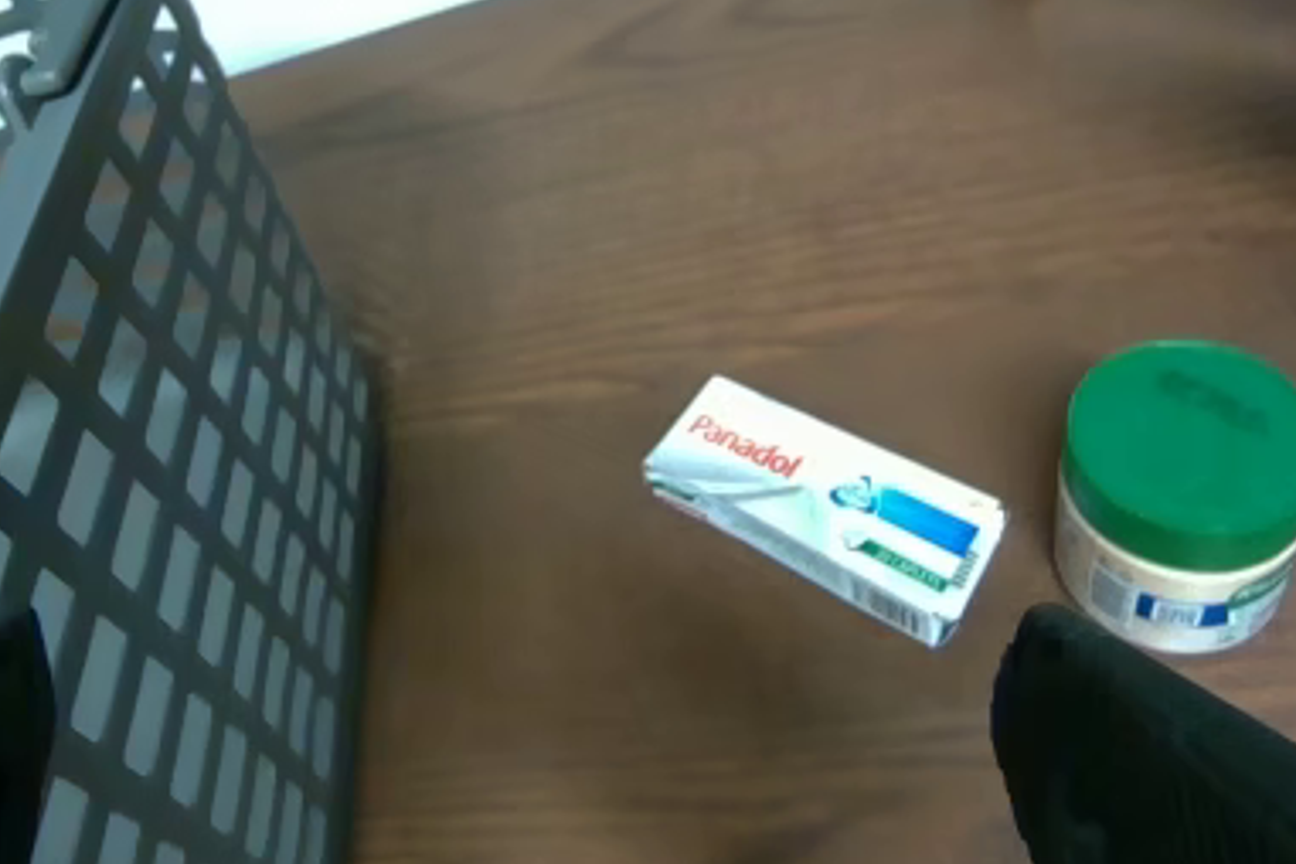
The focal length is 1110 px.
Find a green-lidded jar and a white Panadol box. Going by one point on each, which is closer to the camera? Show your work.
Green-lidded jar: pixel (1192, 454), depth ~ 30.8 cm
White Panadol box: pixel (824, 498), depth ~ 39.2 cm
Depths: 30.8 < 39.2
Closer: green-lidded jar
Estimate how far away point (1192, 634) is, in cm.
33.0
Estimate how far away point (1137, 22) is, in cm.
53.6
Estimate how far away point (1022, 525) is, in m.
0.395
